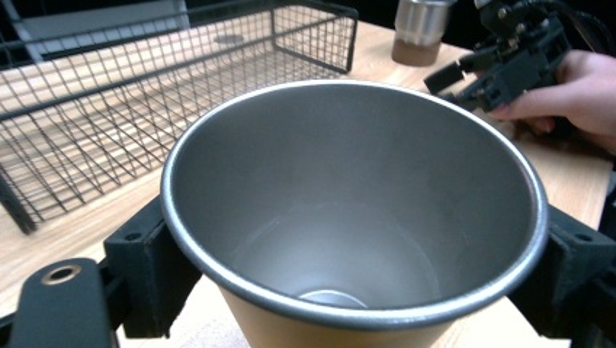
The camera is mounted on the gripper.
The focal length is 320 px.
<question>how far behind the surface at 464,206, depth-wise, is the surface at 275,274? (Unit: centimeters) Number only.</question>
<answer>5.2</answer>
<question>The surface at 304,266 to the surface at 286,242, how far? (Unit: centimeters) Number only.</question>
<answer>2.0</answer>
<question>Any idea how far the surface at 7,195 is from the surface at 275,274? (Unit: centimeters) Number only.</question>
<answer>17.8</answer>
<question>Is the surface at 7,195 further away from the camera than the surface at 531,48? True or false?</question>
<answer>False.</answer>
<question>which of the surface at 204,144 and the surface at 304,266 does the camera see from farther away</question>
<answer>surface at 304,266</answer>
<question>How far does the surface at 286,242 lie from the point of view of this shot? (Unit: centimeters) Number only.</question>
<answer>13.5</answer>
